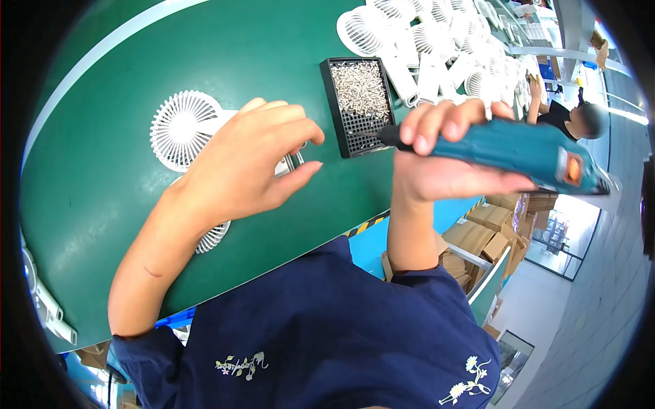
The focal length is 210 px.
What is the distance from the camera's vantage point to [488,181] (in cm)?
13.1

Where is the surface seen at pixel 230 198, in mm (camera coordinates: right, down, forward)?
(-82, -7, 143)

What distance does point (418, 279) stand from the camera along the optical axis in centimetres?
30.6

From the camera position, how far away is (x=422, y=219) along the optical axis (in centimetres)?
22.8

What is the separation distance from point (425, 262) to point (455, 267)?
1.03m

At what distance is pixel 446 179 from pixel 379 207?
0.19m

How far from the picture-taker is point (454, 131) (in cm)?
13.0

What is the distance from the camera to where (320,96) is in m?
0.24

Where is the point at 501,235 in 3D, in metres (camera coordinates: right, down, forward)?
(1.482, 0.259, 1.477)

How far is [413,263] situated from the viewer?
0.31 meters

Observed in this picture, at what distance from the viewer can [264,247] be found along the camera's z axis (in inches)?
10.30

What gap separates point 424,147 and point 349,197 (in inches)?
6.52

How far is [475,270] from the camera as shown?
142.4 centimetres

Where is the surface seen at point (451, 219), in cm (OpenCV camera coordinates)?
(102.9, 11.4, 171.9)

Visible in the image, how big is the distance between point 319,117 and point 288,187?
124mm

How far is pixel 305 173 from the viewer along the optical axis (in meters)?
0.19
